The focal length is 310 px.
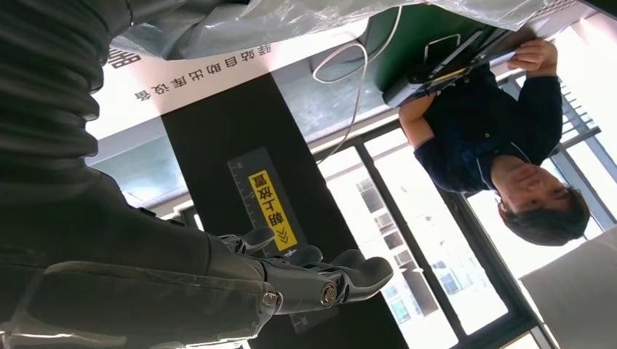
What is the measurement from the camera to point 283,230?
14.53 inches

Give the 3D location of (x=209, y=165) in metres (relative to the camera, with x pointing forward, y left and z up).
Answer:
(0.392, 0.122, 0.016)

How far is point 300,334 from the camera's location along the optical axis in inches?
13.45

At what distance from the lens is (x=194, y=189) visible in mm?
387

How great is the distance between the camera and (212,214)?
378mm

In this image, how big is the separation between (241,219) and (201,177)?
2.95 inches

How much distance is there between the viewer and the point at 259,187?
38.3 centimetres

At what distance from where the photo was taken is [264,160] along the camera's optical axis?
15.44 inches

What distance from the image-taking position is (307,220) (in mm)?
373

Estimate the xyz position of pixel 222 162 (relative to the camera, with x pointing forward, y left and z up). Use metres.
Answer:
(0.392, 0.107, 0.020)

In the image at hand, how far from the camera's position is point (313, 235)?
368mm

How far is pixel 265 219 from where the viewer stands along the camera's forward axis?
37.2 centimetres

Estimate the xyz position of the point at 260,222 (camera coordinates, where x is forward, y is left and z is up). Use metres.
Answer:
(0.371, 0.056, -0.052)
